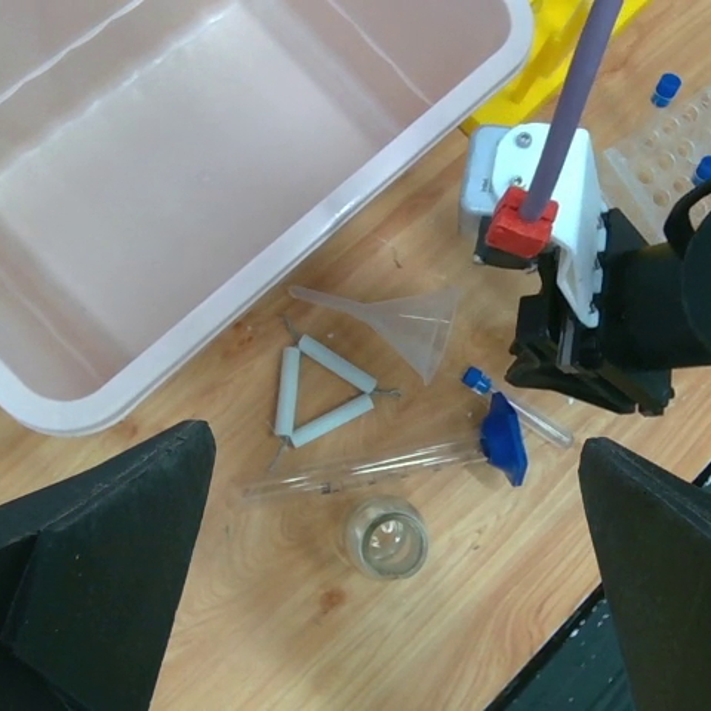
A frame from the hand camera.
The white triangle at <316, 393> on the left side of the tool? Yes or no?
yes

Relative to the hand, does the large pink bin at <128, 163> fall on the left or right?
left

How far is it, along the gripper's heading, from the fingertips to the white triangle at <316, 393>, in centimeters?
16.0 cm

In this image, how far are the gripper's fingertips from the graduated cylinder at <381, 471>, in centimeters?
25.8 cm

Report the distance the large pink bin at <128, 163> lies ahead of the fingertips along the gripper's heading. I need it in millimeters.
267 mm

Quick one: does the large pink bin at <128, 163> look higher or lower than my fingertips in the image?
higher

